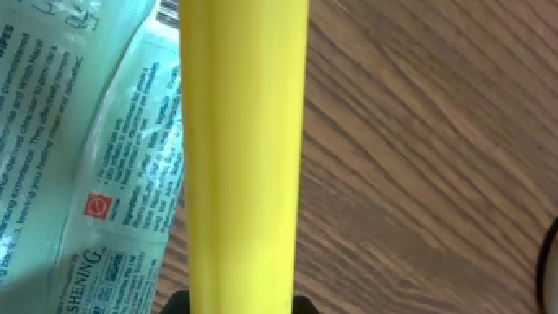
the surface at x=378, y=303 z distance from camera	209 millimetres
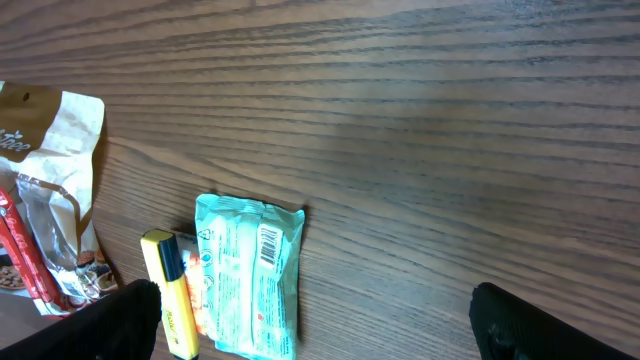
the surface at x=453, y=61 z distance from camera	160 millimetres
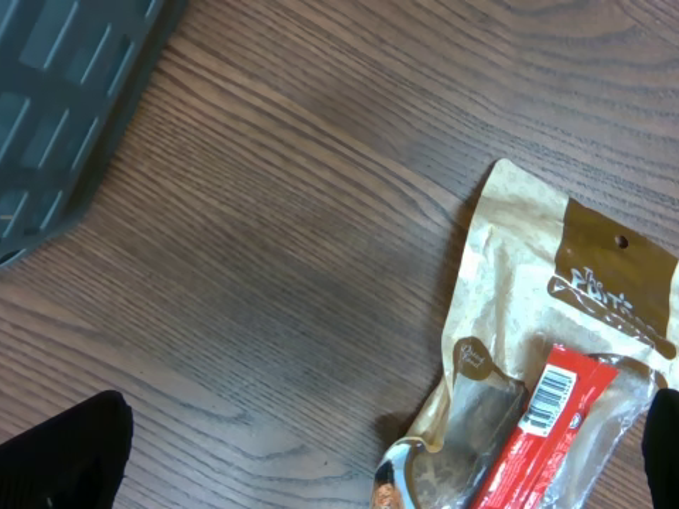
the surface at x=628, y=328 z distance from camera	202 millimetres
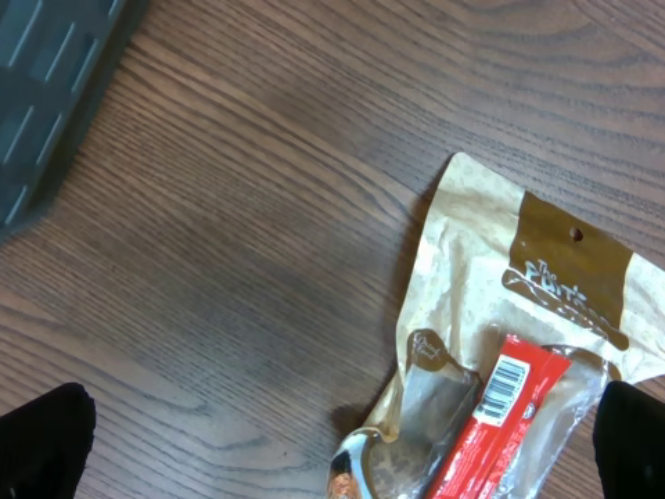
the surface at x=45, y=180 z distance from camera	219 millimetres
